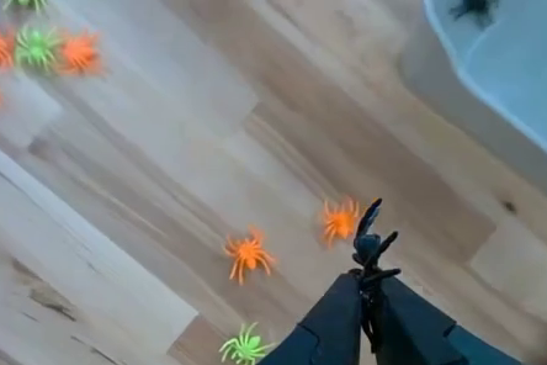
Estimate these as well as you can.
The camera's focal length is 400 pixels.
Depth reading at the green spider seen at <35, 48>? -> Approximately 240 millimeters
Not the length, the width: how wide is the green spider seen at <35, 48>? -> Approximately 22 millimeters
